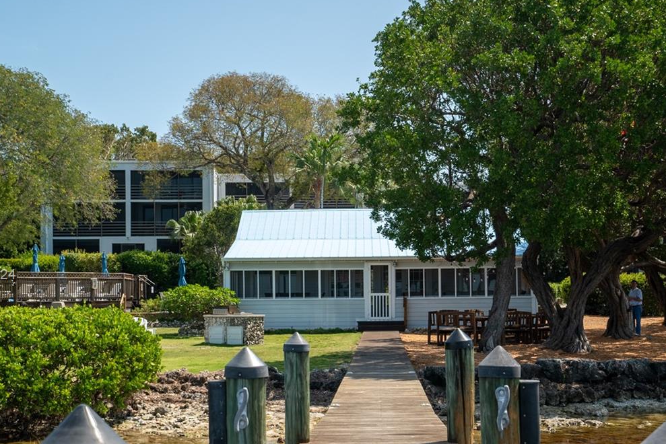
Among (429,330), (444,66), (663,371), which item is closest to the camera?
(663,371)

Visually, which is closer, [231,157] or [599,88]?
[599,88]

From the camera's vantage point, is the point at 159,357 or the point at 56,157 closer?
the point at 159,357

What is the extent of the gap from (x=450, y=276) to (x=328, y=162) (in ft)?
72.9

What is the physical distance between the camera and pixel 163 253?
170 feet

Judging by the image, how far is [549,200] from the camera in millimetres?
19970

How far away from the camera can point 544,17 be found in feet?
70.3

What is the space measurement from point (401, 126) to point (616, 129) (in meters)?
5.21

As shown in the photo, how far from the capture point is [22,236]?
45318 mm

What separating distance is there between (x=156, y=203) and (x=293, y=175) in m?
13.0

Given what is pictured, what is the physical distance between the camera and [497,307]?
24564mm

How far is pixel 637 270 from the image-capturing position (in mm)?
38279

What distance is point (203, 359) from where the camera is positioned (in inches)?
852

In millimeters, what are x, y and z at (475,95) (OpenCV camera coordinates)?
(3487, -3086, 21397)

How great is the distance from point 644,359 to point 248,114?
40555 mm

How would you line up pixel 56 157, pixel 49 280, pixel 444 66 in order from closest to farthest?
pixel 444 66 < pixel 49 280 < pixel 56 157

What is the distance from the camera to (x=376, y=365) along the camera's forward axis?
58.2 ft

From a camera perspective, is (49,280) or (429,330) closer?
(429,330)

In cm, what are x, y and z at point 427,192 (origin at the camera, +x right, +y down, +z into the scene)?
(245, -76, 2232)

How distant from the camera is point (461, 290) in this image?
107 ft

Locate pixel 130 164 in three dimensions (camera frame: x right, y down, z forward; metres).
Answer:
(-14.61, -4.14, 62.96)

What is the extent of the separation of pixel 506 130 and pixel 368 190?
21.0 feet

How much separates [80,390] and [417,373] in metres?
8.01
